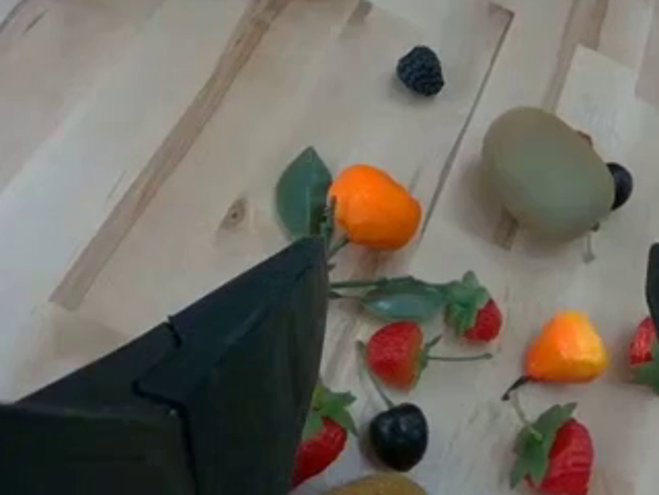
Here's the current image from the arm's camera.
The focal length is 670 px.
### If you slide a card upward over the picture from the bottom, which of the round orange at <376, 208> or the black berry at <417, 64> disappears sooner?
[a] the black berry [b] the round orange
[b]

### If you index the photo as a matrix with rows counted from the top, does the round orange at <376, 208> sit in a later row than the black berry?
[a] yes [b] no
[a]

